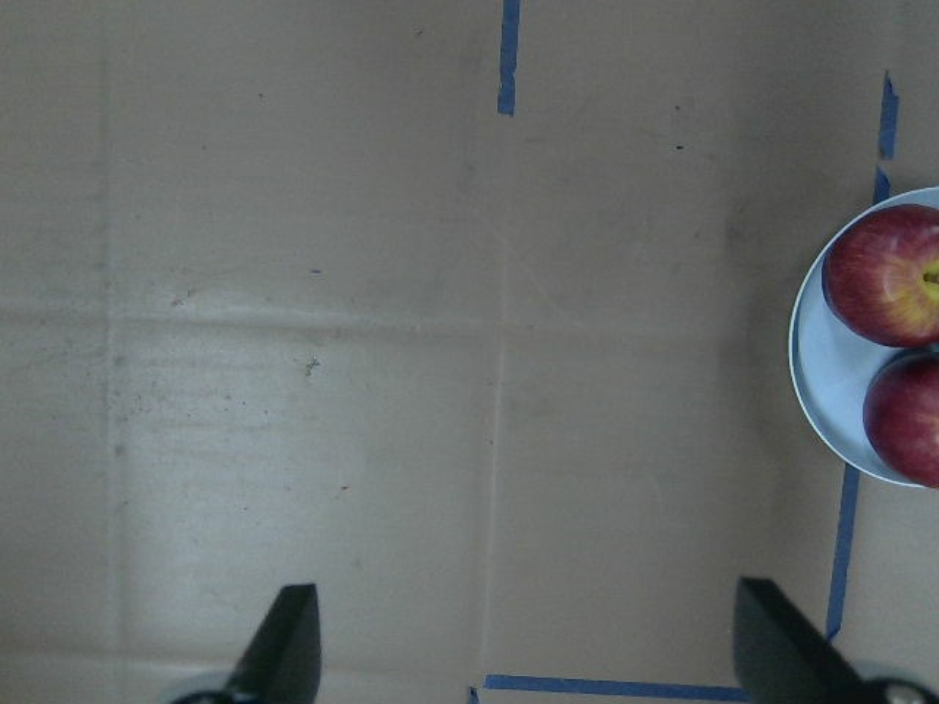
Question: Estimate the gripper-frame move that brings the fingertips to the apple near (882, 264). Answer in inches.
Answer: right: 7.9, then up: 3.3, then forward: 8.1

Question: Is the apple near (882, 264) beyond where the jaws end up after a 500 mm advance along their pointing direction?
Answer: No

